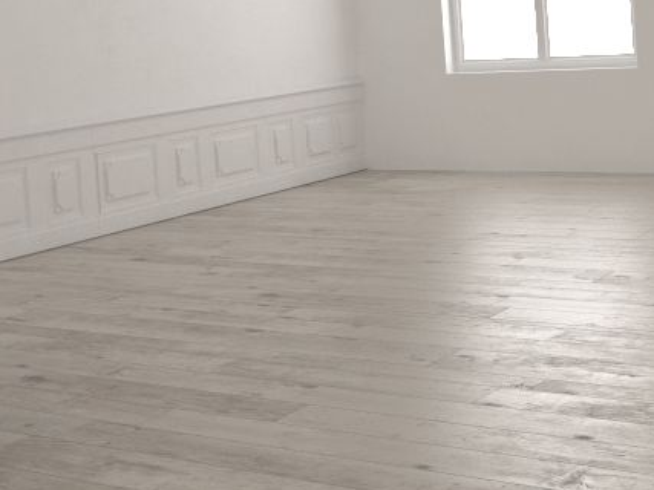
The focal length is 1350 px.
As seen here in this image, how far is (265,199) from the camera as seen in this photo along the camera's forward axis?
35.0ft

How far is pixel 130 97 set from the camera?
965 cm

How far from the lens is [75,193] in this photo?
9.29m

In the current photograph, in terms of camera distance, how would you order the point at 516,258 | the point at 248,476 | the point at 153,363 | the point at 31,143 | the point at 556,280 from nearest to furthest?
1. the point at 248,476
2. the point at 153,363
3. the point at 556,280
4. the point at 516,258
5. the point at 31,143

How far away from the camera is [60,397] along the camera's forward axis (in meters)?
5.60

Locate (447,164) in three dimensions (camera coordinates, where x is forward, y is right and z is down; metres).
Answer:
(11.58, 1.03, -0.68)

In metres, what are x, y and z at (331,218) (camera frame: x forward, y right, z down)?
(9.51, 0.03, -0.19)

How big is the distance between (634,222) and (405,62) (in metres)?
3.75

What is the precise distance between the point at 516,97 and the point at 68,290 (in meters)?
4.70

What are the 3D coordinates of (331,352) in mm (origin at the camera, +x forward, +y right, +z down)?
(5917, 23, 447)

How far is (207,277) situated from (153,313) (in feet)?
2.70

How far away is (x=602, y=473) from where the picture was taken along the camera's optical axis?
424 centimetres

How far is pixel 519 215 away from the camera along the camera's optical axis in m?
9.02

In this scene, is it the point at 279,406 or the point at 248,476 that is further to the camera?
the point at 279,406

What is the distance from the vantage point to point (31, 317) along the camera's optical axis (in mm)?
7103

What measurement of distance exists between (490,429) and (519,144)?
6626 millimetres

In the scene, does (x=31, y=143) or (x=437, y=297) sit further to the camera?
(x=31, y=143)

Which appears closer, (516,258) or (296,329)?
(296,329)

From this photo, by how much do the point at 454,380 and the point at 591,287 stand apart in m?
1.64

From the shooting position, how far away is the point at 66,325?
686 centimetres

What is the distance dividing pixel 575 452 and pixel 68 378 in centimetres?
234

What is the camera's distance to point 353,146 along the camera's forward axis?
39.0ft

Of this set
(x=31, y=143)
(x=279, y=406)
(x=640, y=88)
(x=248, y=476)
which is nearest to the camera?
(x=248, y=476)
